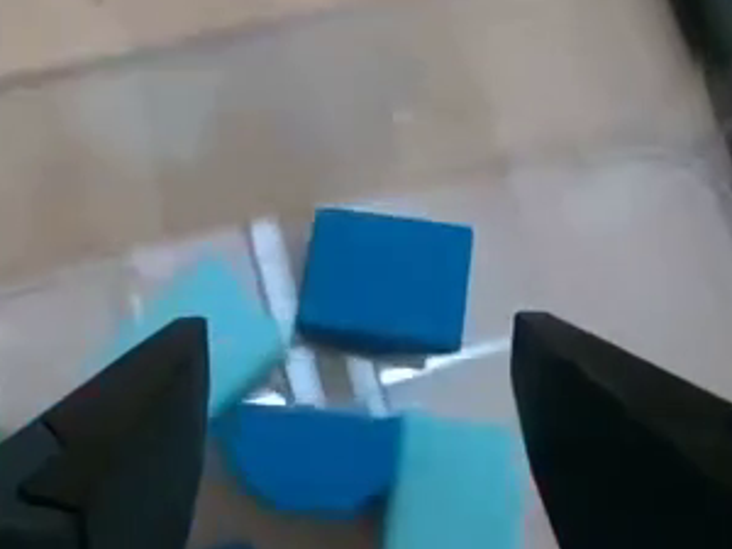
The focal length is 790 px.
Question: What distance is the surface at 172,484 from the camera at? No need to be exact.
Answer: The surface at 172,484 sits 0.09 metres from the camera.

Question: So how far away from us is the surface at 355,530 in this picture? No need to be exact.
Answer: The surface at 355,530 appears at a camera distance of 0.19 metres.

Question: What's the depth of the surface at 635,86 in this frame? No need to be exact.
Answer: The surface at 635,86 is at a depth of 0.23 metres.

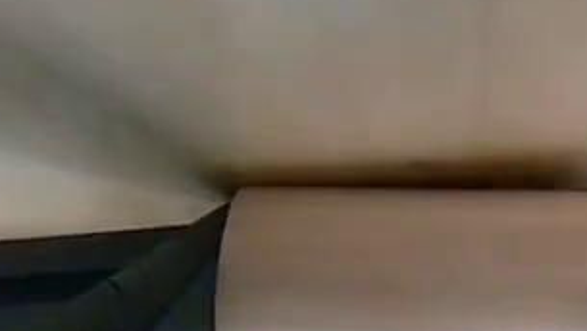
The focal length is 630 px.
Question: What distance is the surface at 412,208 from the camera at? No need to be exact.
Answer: The surface at 412,208 sits 0.09 metres from the camera.

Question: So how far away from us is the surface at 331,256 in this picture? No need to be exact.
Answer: The surface at 331,256 appears at a camera distance of 0.09 metres.

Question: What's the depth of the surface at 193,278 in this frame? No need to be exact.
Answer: The surface at 193,278 is at a depth of 0.08 metres.

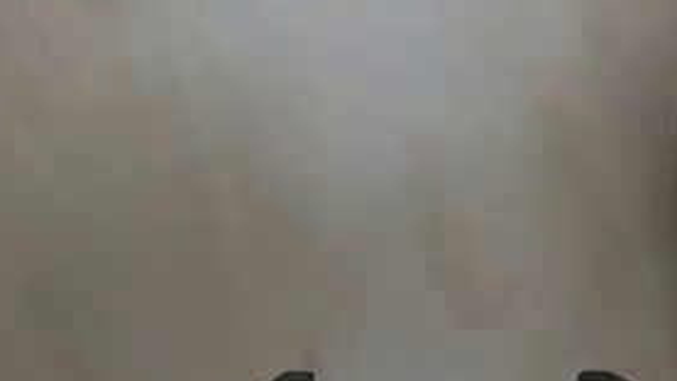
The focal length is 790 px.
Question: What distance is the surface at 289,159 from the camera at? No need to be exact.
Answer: The surface at 289,159 sits 0.17 metres from the camera.

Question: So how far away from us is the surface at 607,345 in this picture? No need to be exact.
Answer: The surface at 607,345 appears at a camera distance of 0.18 metres.

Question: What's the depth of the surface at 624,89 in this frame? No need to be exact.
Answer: The surface at 624,89 is at a depth of 0.18 metres.

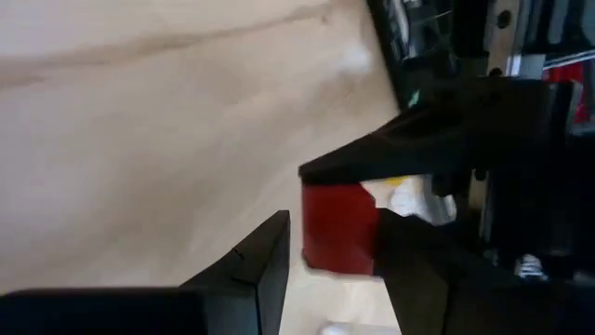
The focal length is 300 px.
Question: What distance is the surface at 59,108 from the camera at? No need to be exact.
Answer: The surface at 59,108 sits 0.14 metres from the camera.

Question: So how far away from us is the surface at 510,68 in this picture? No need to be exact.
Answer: The surface at 510,68 appears at a camera distance of 0.12 metres.

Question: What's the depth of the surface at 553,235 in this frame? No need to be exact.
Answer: The surface at 553,235 is at a depth of 0.12 metres.

